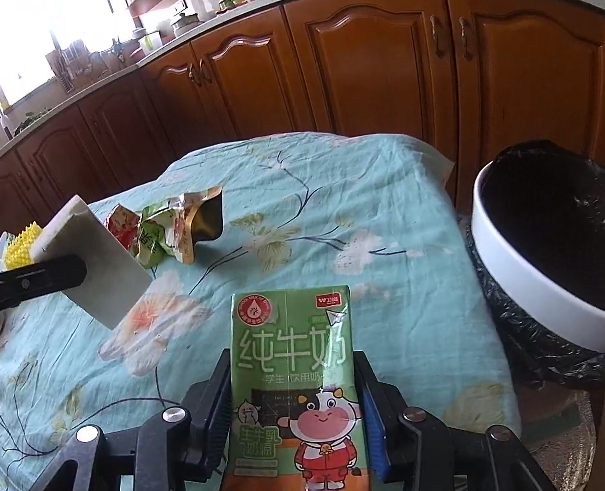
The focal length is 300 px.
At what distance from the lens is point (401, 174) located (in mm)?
280

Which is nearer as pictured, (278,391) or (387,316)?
(278,391)

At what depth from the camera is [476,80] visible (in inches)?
22.71

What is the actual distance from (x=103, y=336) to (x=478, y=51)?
0.865m

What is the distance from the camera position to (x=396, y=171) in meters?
0.284

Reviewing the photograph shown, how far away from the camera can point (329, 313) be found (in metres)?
0.109

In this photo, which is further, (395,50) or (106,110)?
(106,110)

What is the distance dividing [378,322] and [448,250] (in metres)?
0.075

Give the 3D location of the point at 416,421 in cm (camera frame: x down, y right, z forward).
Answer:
(4.6, 3.1, 6.6)

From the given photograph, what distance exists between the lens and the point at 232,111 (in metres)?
1.097

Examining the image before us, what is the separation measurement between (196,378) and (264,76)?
100.3 centimetres

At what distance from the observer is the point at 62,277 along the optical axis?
12.2 centimetres

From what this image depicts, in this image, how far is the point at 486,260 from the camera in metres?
0.174

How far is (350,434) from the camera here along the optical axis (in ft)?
0.258

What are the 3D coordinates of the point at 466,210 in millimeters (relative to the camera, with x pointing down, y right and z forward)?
(-120, 509, 843)

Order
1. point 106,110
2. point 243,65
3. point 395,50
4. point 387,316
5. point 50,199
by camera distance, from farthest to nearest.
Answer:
1. point 106,110
2. point 50,199
3. point 243,65
4. point 395,50
5. point 387,316

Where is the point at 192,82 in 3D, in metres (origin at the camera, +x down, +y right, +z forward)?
(-0.700, -0.449, 1.088)

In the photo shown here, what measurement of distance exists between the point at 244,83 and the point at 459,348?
3.579 ft

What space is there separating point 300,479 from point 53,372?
0.258 meters

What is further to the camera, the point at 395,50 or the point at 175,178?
the point at 395,50

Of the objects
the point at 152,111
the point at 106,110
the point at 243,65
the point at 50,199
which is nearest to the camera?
the point at 243,65

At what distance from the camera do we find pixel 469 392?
0.118 meters

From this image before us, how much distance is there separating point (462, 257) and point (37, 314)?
45.9 cm
